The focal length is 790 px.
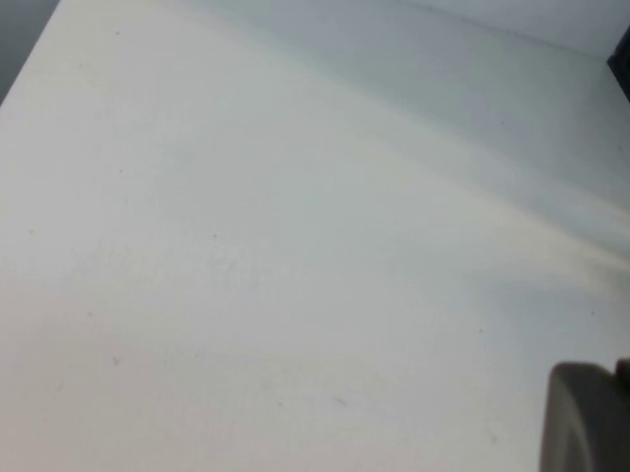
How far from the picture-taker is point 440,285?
0.371 metres

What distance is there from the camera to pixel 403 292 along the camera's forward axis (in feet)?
1.177

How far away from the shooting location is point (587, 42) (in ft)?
2.036

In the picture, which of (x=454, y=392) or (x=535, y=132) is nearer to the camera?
(x=454, y=392)

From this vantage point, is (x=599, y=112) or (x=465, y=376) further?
(x=599, y=112)

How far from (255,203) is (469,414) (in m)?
0.134

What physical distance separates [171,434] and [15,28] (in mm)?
432

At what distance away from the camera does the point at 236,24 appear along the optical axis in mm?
488

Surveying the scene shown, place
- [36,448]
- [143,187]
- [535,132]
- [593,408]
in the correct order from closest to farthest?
1. [593,408]
2. [36,448]
3. [143,187]
4. [535,132]

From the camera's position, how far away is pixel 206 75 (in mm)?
436

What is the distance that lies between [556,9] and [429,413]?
15.66 inches

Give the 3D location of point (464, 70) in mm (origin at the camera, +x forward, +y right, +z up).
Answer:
(541, 101, 113)

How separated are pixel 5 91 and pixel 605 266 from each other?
47.0cm

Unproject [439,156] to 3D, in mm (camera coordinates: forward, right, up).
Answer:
(452, 71, 45)

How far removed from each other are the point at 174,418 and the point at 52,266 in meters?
0.079

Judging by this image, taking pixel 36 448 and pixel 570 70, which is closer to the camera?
pixel 36 448

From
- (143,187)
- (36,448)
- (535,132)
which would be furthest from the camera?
(535,132)

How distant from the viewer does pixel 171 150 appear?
1.241 feet

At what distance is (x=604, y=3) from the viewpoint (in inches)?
23.51

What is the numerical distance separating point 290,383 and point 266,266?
0.060 m

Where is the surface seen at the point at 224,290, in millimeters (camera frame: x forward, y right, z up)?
(323, -37, -22)

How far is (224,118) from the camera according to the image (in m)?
0.412

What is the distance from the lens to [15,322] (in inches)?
10.99
